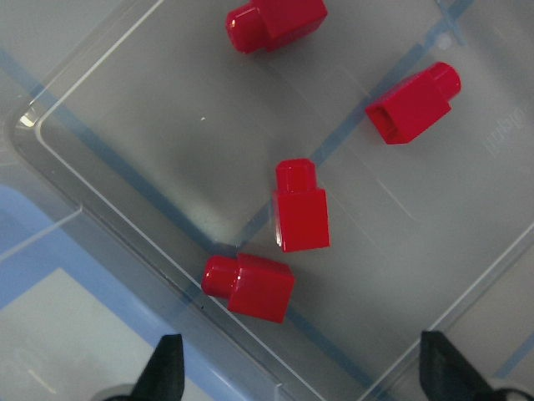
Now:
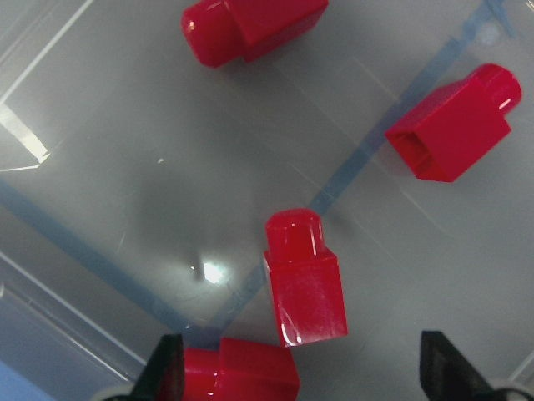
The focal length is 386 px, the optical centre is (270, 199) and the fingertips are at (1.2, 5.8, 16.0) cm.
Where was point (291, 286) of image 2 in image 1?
[291, 209]
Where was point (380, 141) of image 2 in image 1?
[361, 116]
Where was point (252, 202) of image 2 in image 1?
[266, 154]
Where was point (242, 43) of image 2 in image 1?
[267, 37]
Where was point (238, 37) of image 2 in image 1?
[264, 33]
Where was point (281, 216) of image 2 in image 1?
[287, 162]
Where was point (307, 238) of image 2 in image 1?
[305, 176]
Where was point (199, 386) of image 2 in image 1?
[223, 280]
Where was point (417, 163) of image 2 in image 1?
[387, 133]
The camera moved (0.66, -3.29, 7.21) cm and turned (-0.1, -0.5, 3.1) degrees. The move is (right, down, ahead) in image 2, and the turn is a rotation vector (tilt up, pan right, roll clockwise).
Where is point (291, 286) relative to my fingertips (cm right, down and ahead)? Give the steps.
Same point in image 1: (291, 209)
Lens distortion: small
Without the rotation = (291, 209) rotated by (0.1, 0.5, -3.1) degrees = (295, 207)
Disparity in y = 207 − 286 = -79 px
Pixels from centre = 207 − 199 = 8 px
Depth = (focal length × move down − pixels from centre × move ahead) ÷ disparity = (386 × (-3.29) − 8 × 7.21) ÷ (-79) = (-1269.94 − 57.68) ÷ (-79) = -1327.62 ÷ (-79) = 16.8 cm
Right of the camera = (x − centre x) × depth ÷ focal length = (291 − 270) × 16.8 ÷ 386 = 0.9 cm
Down from the camera = (y − centre y) × depth ÷ focal length = (286 − 199) × 16.8 ÷ 386 = 3.8 cm
From the fingertips = (right, down, depth) − fingertips = (0.9, 3.8, 16.8) − (1.2, 5.8, 16.0) = (-0.3, -2.0, 0.8) cm
Between the fingers? no
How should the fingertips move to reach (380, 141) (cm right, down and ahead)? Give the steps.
Same point in image 1: (361, 116)
Lens distortion: small
Without the rotation = (361, 116) rotated by (0.1, 0.5, -3.1) degrees = (360, 110)
Disparity in y = 110 − 141 = -31 px
Pixels from centre = 110 − 199 = -89 px
Depth = (focal length × move down − pixels from centre × move ahead) ÷ disparity = (386 × (-3.29) − (-89) × 7.21) ÷ (-31) = (-1269.94 − (-641.69)) ÷ (-31) = -628.25 ÷ (-31) = 20.3 cm
Right of the camera = (x − centre x) × depth ÷ focal length = (380 − 270) × 20.3 ÷ 386 = 5.8 cm
Down from the camera = (y − centre y) × depth ÷ focal length = (141 − 199) × 20.3 ÷ 386 = -3.1 cm
From the fingertips = (right, down, depth) − fingertips = (5.8, -3.1, 20.3) − (1.2, 5.8, 16.0) = (4.6, -8.9, 4.3) cm
Between the fingers? no
